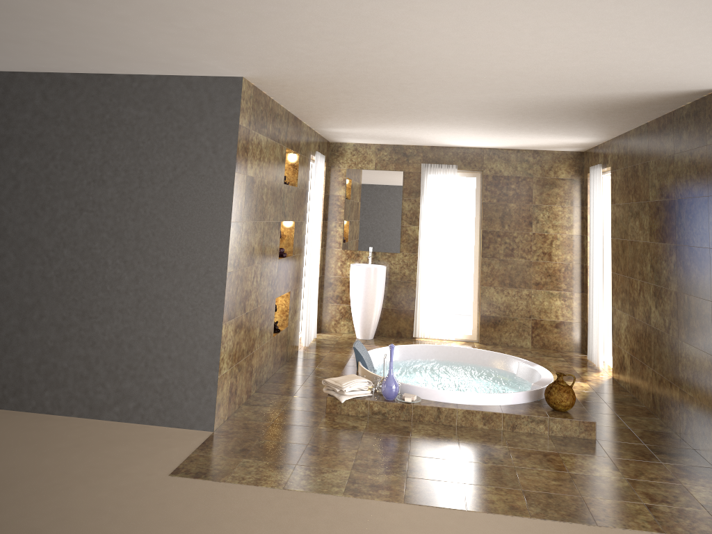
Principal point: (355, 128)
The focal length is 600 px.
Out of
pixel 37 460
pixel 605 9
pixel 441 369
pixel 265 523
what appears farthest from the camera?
pixel 441 369

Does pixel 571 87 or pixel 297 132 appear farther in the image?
pixel 297 132

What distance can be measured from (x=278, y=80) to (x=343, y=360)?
133 inches

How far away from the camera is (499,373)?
19.2 feet

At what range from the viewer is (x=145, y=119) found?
4.53 m

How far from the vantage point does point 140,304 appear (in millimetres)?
4324

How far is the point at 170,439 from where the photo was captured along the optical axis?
396cm

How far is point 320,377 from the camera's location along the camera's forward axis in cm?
563

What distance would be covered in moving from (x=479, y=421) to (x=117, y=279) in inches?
113

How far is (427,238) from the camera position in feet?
25.7

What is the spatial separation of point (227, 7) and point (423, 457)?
306cm

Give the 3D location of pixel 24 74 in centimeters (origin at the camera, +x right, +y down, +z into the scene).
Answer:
(-260, -42, 472)

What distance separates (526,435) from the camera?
4381mm

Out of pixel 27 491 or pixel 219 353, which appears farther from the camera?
pixel 219 353

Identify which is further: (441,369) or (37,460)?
(441,369)

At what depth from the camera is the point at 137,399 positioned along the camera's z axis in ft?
13.9

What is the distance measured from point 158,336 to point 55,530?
1.53 m

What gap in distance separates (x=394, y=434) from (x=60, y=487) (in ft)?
7.01

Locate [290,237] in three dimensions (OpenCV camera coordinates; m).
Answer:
(-0.69, 1.14, 6.30)

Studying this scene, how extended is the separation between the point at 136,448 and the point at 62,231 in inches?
64.7

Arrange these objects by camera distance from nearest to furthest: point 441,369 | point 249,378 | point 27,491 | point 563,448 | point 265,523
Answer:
point 265,523
point 27,491
point 563,448
point 249,378
point 441,369

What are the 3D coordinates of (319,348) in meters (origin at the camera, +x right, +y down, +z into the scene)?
(-0.42, 2.51, 6.85)

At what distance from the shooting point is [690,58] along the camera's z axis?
11.1ft
